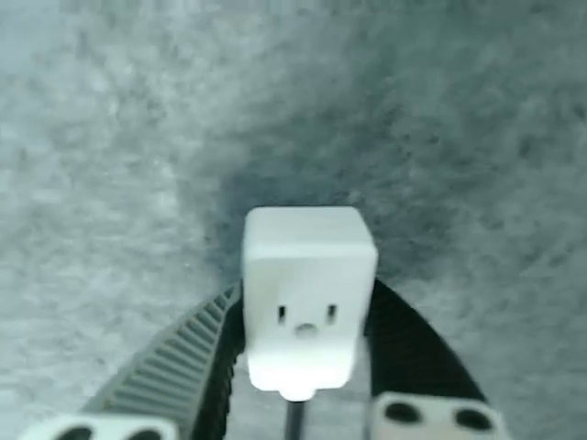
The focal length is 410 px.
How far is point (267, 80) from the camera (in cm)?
9.0
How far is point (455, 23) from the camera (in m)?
0.09
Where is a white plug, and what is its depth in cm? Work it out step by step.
Location: (308, 257)
Edge pixels: (244, 304), (368, 304)
Size in the image = 368 - 244 = 124 px
Actual size ≈ 2.9 cm
Depth = focal length × actual size / size in the image = 410 × 2.9 / 124 = 9.6 cm
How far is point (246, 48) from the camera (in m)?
0.09
